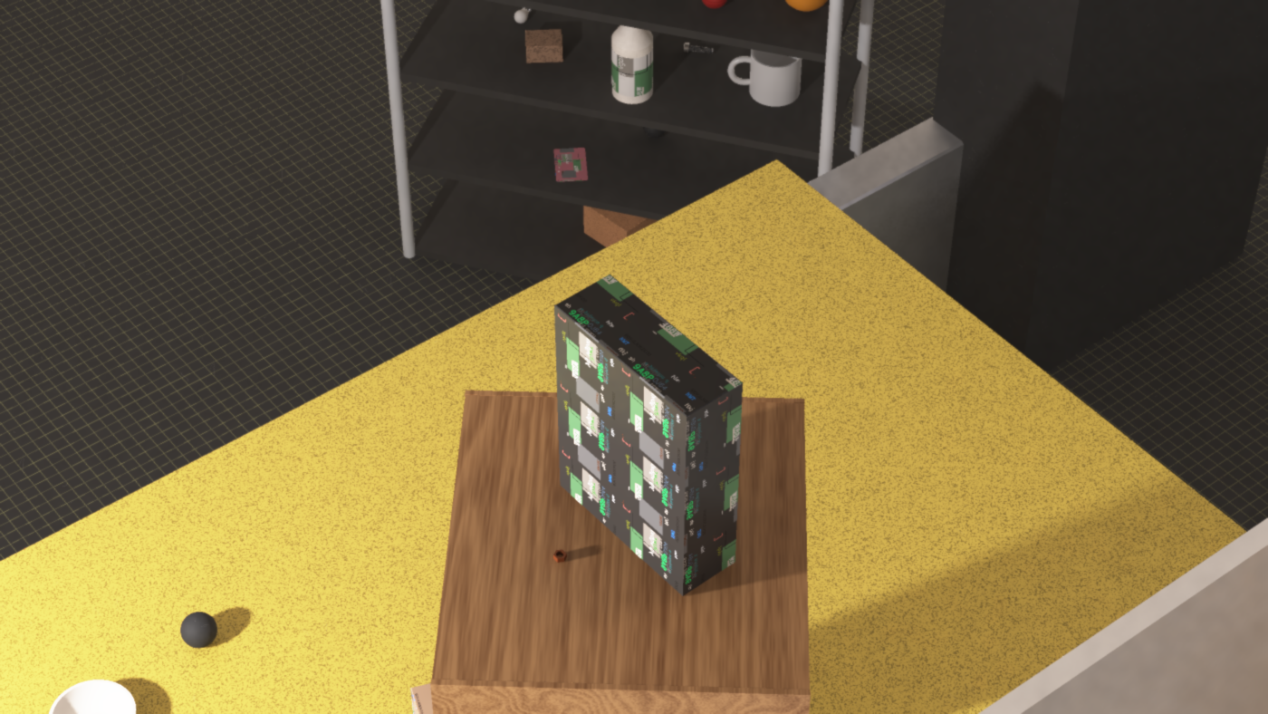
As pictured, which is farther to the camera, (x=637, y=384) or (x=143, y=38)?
(x=143, y=38)

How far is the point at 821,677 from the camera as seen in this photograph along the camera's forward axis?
2.653 metres

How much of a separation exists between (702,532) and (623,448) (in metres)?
0.092

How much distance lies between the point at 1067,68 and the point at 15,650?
180.9 centimetres

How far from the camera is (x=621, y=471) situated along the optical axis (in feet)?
6.577

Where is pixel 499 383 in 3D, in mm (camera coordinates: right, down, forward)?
(-162, 32, 2968)

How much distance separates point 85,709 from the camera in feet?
8.575

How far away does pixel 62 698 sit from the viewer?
2.597 m

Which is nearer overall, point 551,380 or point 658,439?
point 658,439

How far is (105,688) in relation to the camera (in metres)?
2.613

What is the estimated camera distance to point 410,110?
4.679 meters

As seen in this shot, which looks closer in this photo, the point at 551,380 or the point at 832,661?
the point at 832,661

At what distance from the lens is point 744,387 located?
9.723 ft

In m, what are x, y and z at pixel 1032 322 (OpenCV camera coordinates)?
(0.652, -0.057, 4.042)

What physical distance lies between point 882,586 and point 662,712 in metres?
0.810

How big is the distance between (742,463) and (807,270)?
3.312 feet

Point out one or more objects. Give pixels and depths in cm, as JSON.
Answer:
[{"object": "ball", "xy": [198, 630], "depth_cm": 265.5}]

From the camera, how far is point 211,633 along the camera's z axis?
2662 millimetres
